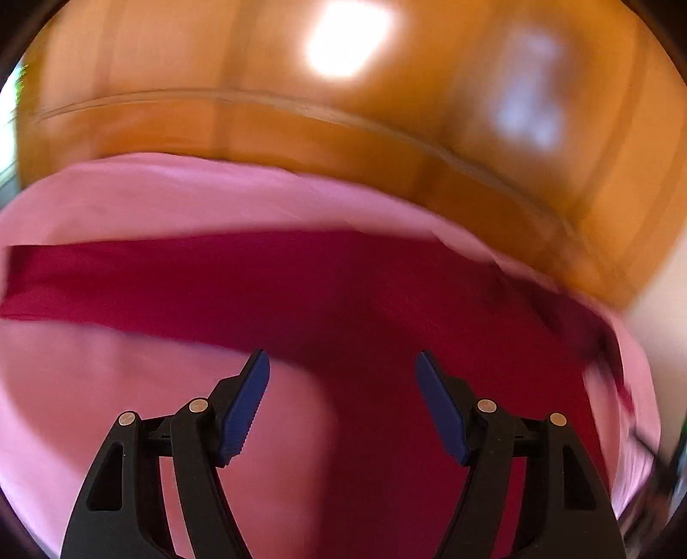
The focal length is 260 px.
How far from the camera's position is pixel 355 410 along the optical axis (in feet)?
0.57

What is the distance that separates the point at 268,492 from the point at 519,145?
59.9 cm

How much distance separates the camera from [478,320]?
27.8 cm

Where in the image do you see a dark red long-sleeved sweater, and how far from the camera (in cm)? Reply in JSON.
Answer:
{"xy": [365, 301], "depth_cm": 25.2}

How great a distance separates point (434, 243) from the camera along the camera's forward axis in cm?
36.2

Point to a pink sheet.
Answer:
(107, 387)

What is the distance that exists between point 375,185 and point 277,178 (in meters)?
0.19

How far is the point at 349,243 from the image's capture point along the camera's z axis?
1.006 ft

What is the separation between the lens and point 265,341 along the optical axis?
195 mm

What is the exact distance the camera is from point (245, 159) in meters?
0.45

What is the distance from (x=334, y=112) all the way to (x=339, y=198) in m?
0.16

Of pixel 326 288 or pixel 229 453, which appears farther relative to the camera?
pixel 326 288

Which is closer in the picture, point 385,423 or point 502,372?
point 385,423

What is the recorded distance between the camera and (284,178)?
0.39 metres

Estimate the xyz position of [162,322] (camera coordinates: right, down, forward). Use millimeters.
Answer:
(-146, 30, 174)

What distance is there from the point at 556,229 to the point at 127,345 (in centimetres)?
76.6

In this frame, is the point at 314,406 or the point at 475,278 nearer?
the point at 314,406

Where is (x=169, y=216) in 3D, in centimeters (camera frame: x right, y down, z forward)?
(-21.3, -8.3, 26.0)

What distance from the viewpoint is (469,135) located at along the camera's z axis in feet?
1.25
